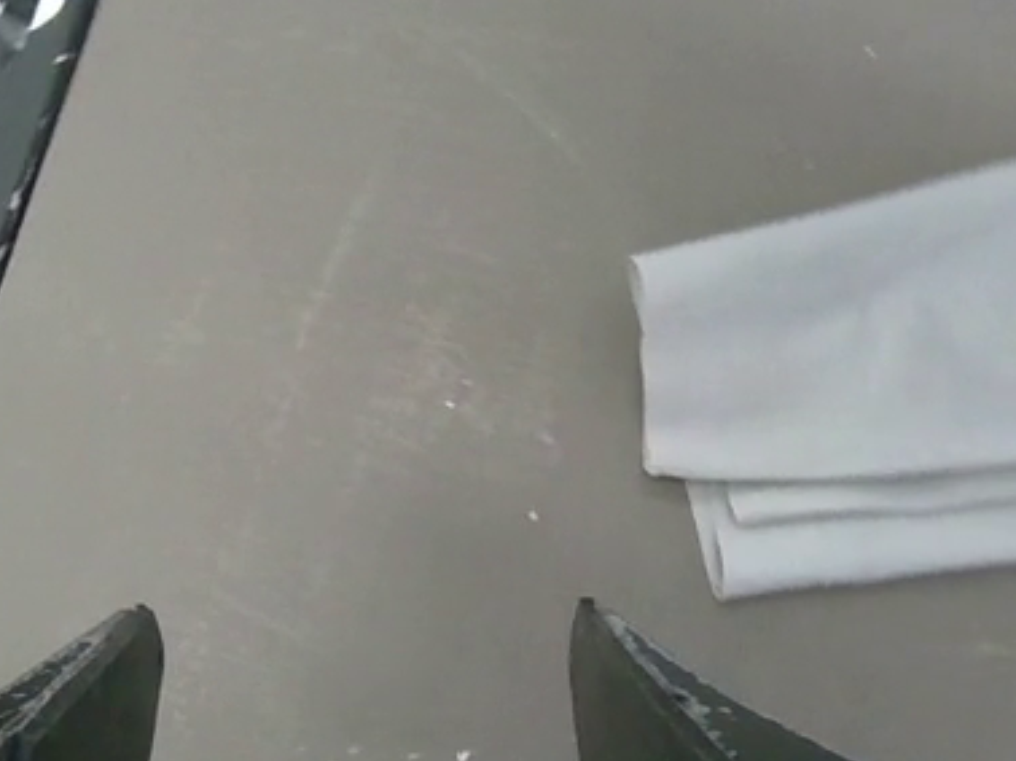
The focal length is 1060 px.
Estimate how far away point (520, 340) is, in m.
0.231
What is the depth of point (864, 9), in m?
0.228
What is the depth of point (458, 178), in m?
0.233
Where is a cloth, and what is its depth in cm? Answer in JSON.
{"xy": [977, 369], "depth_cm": 22.2}
